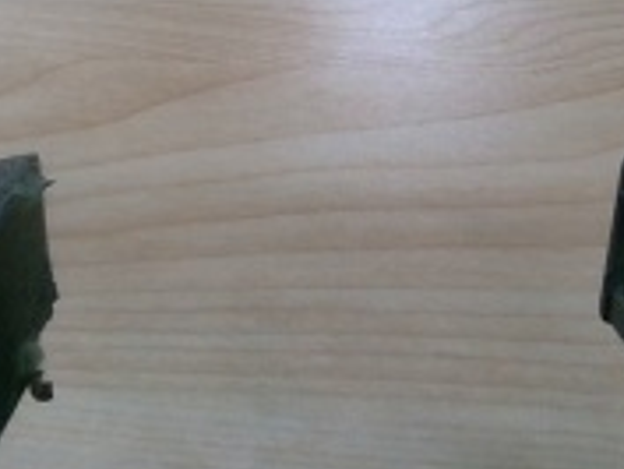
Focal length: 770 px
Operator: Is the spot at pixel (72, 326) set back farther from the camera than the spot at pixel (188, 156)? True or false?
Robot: False.
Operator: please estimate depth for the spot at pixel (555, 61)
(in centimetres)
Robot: 18.4 centimeters.
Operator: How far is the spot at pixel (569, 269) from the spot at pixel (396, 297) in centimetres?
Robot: 3.3 centimeters.
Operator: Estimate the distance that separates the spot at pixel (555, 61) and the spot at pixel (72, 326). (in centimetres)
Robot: 12.5 centimeters.
